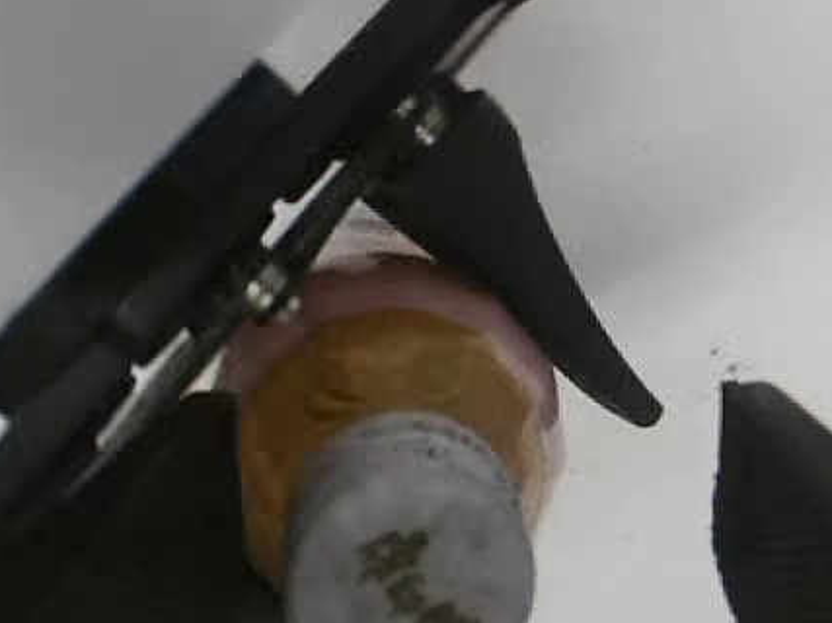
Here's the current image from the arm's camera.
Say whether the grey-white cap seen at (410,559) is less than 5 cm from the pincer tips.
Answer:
Yes
